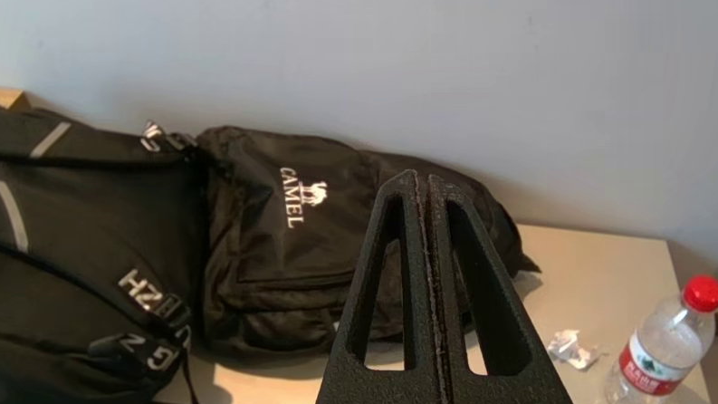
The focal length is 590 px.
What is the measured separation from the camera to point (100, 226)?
0.561 metres

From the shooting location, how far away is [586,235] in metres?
0.820

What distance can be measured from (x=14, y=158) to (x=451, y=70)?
46.7cm

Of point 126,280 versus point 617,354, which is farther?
point 617,354

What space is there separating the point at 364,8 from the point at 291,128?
198 mm

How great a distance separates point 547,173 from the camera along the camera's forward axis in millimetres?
769

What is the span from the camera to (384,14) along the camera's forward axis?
64.7 centimetres

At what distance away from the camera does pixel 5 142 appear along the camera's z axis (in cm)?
58.2

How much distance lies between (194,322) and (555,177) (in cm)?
49.0

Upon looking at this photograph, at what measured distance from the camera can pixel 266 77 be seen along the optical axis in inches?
28.68

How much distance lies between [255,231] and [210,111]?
0.195 meters

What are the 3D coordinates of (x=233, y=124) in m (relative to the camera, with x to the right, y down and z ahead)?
(-0.167, -0.102, 0.787)

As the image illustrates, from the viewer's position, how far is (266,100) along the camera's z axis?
0.751 metres

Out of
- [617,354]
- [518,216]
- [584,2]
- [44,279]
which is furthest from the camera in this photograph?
[518,216]

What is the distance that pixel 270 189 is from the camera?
69.6 cm

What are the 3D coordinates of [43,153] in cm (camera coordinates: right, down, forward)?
(-31.2, -4.8, 58.7)

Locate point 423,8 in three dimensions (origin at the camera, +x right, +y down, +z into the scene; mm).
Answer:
(69, -208, 637)

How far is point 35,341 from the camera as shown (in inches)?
19.77

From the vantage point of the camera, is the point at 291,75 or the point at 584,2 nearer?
the point at 584,2

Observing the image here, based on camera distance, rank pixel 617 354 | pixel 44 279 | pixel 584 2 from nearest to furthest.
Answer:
pixel 44 279, pixel 584 2, pixel 617 354

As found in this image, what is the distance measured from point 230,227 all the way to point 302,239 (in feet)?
0.336

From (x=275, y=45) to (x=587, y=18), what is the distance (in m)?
0.347
